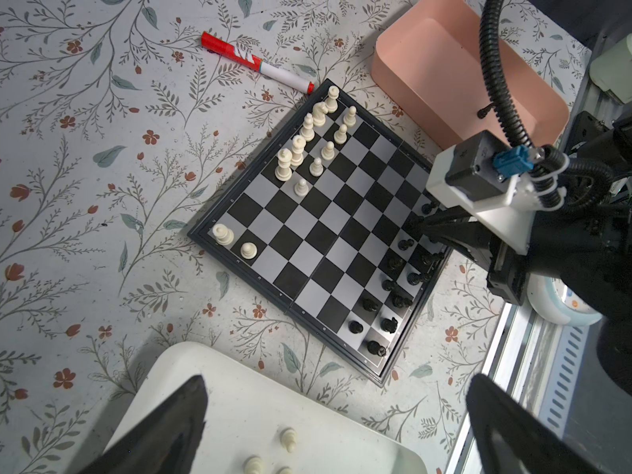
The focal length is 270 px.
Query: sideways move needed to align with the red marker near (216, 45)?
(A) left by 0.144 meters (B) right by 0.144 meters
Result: (A) left by 0.144 meters
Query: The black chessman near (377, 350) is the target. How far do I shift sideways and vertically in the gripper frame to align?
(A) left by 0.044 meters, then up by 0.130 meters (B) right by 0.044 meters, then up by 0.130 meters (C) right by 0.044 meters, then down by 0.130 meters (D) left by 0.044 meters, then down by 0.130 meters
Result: (C) right by 0.044 meters, then down by 0.130 meters
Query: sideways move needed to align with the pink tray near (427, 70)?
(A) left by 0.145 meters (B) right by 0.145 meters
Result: (B) right by 0.145 meters
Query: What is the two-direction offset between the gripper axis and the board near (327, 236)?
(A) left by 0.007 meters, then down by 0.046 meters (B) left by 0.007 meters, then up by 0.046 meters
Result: (A) left by 0.007 meters, then down by 0.046 meters
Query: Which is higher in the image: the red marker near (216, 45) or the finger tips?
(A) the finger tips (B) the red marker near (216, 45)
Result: (B) the red marker near (216, 45)
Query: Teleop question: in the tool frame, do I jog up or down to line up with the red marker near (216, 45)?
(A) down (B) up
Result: (B) up
